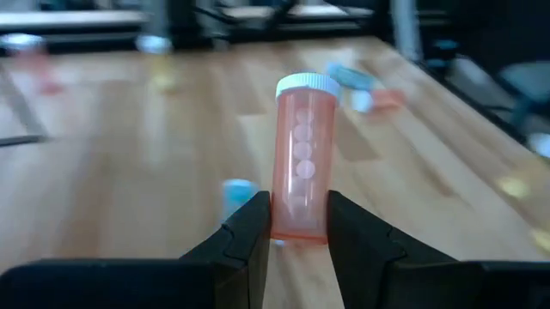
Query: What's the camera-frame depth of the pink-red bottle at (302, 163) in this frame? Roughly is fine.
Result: 0.10 m
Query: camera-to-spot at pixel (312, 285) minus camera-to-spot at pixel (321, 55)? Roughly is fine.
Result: -0.27 m
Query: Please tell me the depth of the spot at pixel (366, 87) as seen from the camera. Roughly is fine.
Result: 0.38 m
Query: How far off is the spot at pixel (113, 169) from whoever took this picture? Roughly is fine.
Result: 0.26 m
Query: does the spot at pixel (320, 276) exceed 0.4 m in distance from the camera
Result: no
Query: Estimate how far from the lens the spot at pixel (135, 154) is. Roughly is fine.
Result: 0.28 m
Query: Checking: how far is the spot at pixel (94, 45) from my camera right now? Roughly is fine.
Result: 0.41 m
